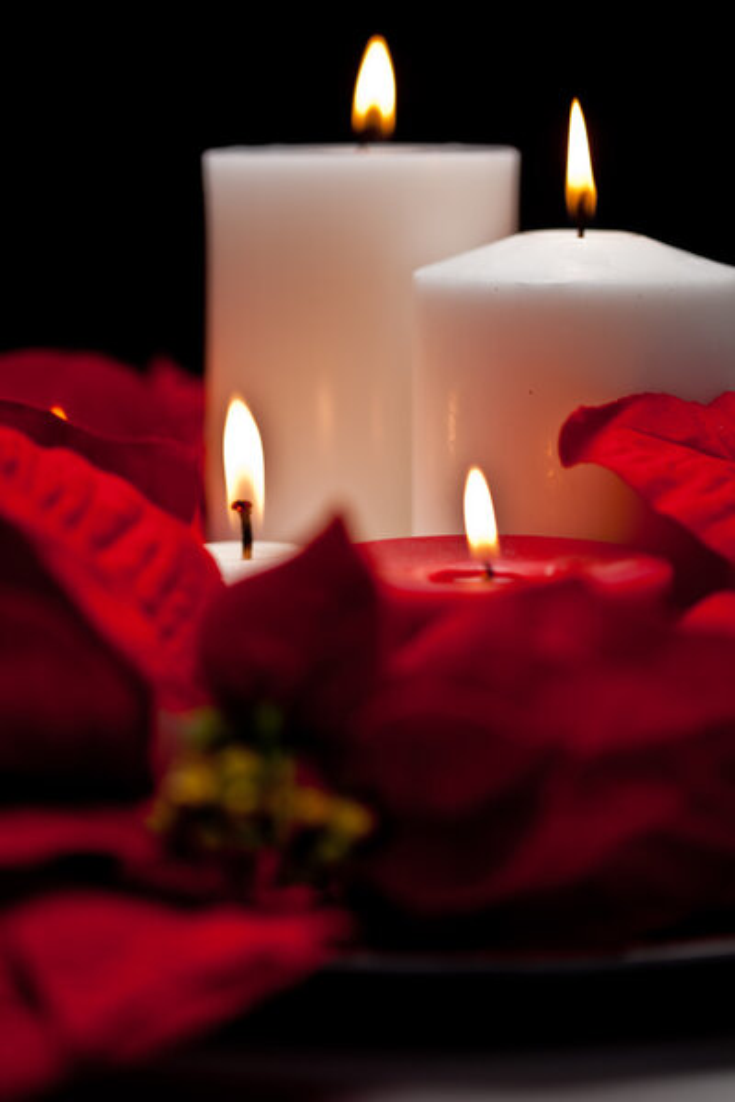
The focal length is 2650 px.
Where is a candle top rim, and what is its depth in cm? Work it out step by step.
Location: (353, 147)
Opposite edges: (203, 155), (519, 151)
Span in pixels = √((519 - 203)² + (155 - 151)²) = 316 px
Physical span ≈ 7.2 cm
Depth = focal length × physical span / span in pixels = 2650 × 7.2 / 316 = 60.4 cm
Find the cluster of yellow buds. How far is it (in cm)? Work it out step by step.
Location: (254, 799)
Opposite edges: (171, 764), (359, 842)
Span in pixels = √((359 - 171)² + (842 - 764)²) = 204 px
Physical span ≈ 3.2 cm
Depth = focal length × physical span / span in pixels = 2650 × 3.2 / 204 = 41.6 cm
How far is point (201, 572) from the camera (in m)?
0.459
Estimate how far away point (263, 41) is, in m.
0.773
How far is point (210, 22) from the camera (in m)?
0.768
